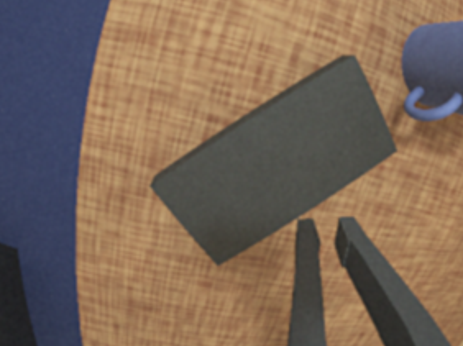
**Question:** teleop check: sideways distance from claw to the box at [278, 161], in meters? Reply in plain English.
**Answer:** Measured sideways from the fingers, the position of the box at [278, 161] is 0.011 m left.

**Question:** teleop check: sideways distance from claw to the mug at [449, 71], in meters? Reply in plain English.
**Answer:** Measured sideways from the fingers, the position of the mug at [449, 71] is 0.128 m right.

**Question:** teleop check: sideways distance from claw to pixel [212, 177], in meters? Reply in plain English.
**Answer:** Measured sideways from the fingers, the position of pixel [212, 177] is 0.066 m left.

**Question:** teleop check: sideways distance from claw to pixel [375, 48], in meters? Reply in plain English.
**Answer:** Measured sideways from the fingers, the position of pixel [375, 48] is 0.087 m right.

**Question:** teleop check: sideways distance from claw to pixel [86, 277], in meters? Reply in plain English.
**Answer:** Measured sideways from the fingers, the position of pixel [86, 277] is 0.222 m left.

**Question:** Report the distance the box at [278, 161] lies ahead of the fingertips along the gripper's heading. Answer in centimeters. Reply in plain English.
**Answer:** The remaining forward travel before the fingers are even with the box at [278, 161] is 11.2 cm.

